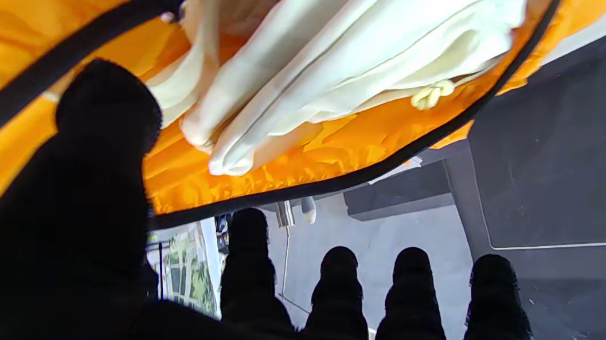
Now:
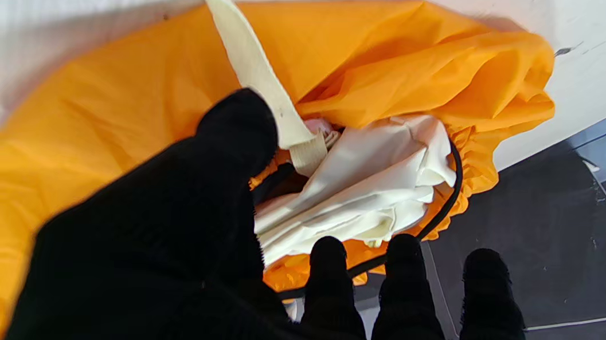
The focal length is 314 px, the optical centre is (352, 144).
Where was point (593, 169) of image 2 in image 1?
out of view
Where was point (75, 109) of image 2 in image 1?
out of view
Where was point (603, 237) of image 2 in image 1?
out of view
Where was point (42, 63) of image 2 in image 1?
out of view
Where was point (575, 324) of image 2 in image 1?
out of view
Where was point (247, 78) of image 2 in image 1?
out of view
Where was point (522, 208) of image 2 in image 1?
out of view
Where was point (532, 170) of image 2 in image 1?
out of view
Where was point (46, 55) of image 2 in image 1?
out of view
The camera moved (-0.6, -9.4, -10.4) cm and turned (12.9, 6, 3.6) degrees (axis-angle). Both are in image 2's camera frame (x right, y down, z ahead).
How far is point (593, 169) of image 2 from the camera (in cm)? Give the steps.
Match in image 1: out of view, so can't triangulate
Depth by eye ≈ 44.0 cm
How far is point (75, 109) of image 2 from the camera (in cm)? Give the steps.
Match in image 1: out of view, so can't triangulate
Depth by eye ≈ 13.1 cm
